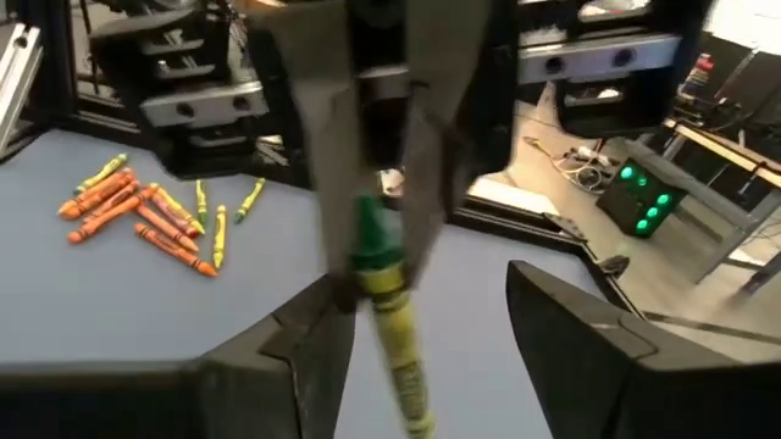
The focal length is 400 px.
If the picture were reflected across its vertical centre line, is the yellow-green crayon seen at (248,203) then to the right or left of the orange crayon seen at (128,205)?
Answer:
left
If a scanner swept across the photo starting from its left edge, which would it reach first, the yellow-green crayon seen at (248,203) or the orange crayon seen at (128,205)?
Answer:
the orange crayon
